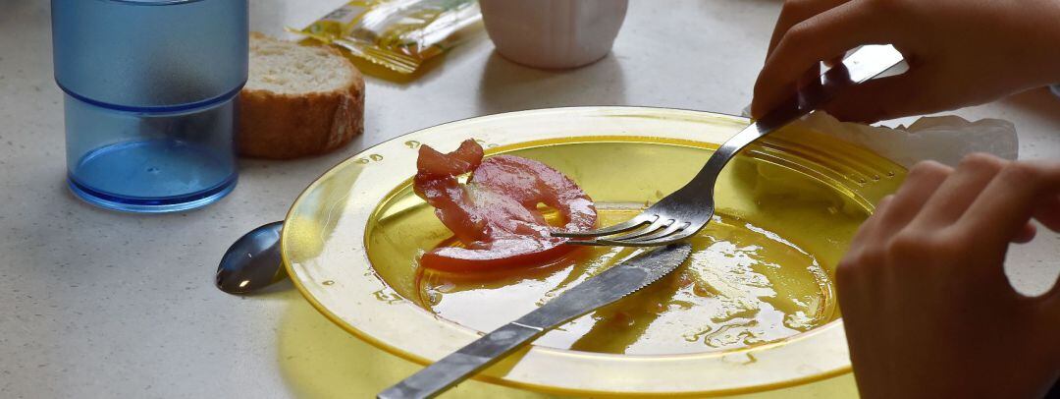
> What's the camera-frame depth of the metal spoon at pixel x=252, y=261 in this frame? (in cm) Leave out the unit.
67.9
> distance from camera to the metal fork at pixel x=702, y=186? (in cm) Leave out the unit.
69.3
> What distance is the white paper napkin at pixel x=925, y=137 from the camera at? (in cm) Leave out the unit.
71.6
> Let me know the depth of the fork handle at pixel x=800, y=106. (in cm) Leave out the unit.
72.4
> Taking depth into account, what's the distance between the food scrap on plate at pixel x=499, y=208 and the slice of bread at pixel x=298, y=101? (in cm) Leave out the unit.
13.9
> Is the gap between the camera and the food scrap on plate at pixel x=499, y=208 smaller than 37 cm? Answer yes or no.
No
